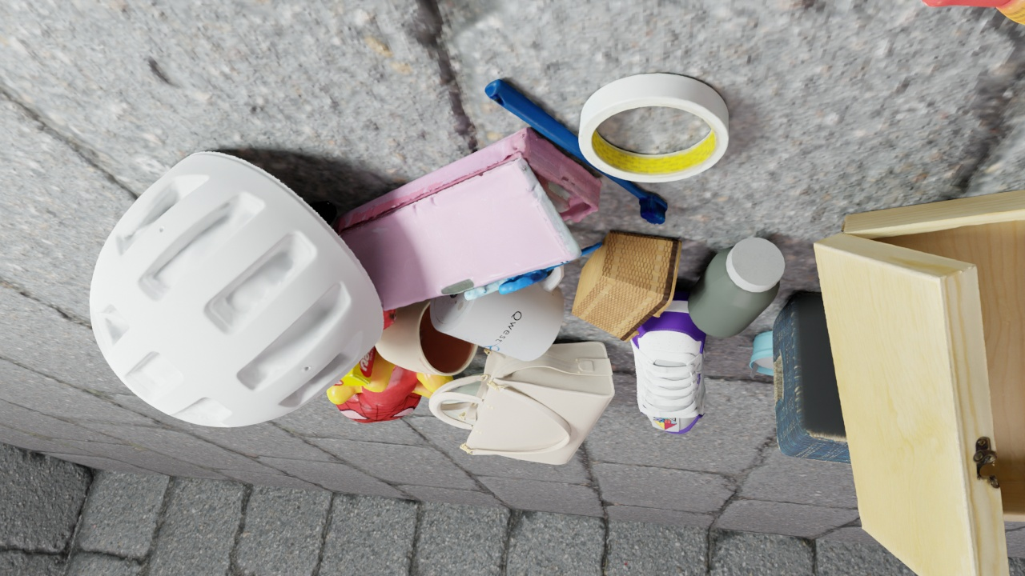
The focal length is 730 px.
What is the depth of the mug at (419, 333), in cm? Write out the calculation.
Edge pixels: (397, 309), (463, 371)
Real size ~ 10.0 cm
Size in pixels = sqrt((463 - 397)**2 + (371 - 309)**2) = 91 px
Depth = focal length * real size / size in pixels = 730 * 10.0 / 91 = 80.2 cm
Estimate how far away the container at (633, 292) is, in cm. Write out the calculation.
Edge pixels: (647, 234), (622, 340)
Real size ~ 9.7 cm
Size in pixels = sqrt((647 - 622)**2 + (340 - 234)**2) = 109 px
Depth = focal length * real size / size in pixels = 730 * 9.7 / 109 = 65.0 cm
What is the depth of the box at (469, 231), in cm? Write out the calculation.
Edge pixels: (374, 286), (599, 179)
Real size ~ 19.6 cm
Size in pixels = sqrt((599 - 374)**2 + (286 - 179)**2) = 249 px
Depth = focal length * real size / size in pixels = 730 * 19.6 / 249 = 57.5 cm
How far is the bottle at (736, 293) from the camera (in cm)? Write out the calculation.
Edge pixels: (776, 246), (696, 326)
Real size ~ 9.7 cm
Size in pixels = sqrt((776 - 696)**2 + (326 - 246)**2) = 113 px
Depth = focal length * real size / size in pixels = 730 * 9.7 / 113 = 62.7 cm
